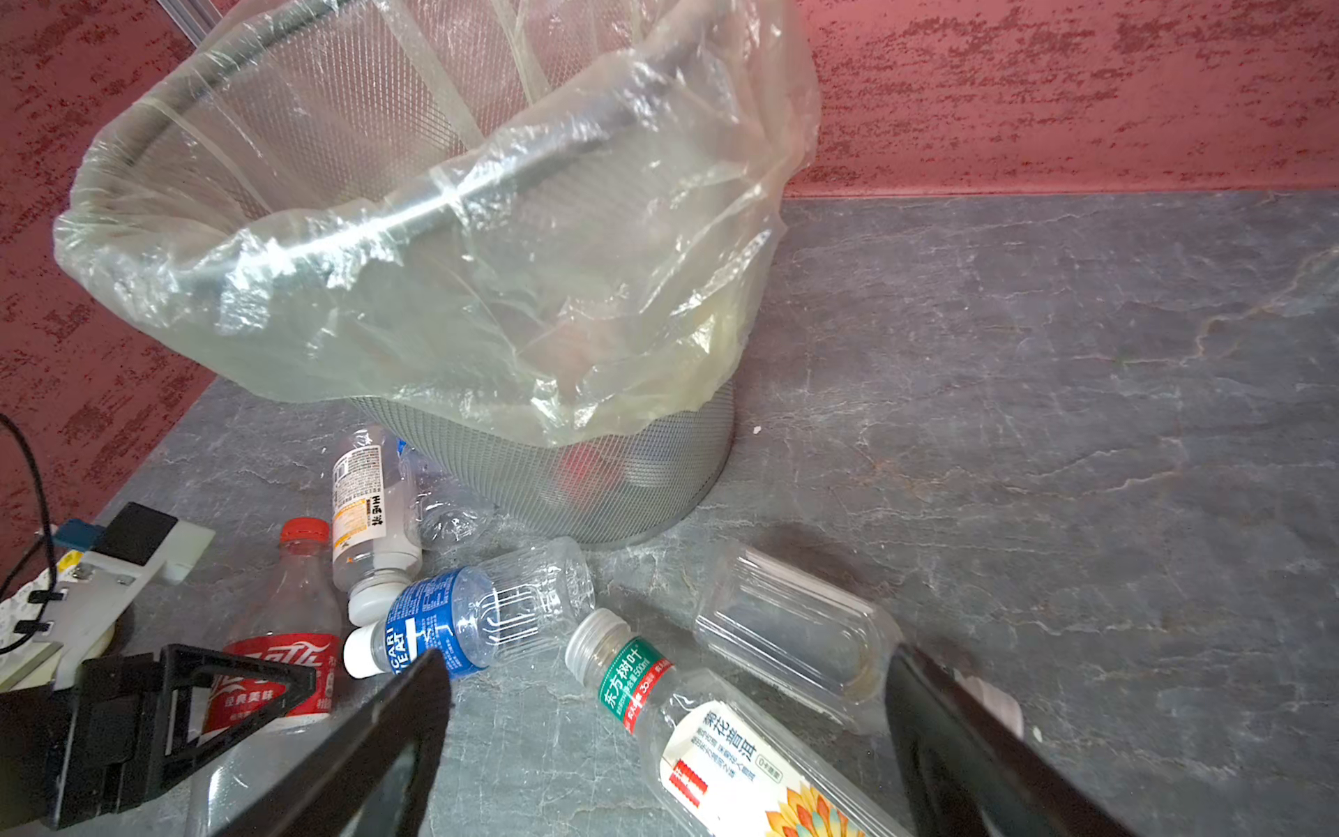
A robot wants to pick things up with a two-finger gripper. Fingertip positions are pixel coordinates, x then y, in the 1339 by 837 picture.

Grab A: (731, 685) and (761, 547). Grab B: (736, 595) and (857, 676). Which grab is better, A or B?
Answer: A

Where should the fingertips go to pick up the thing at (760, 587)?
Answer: [[770, 705], [813, 569]]

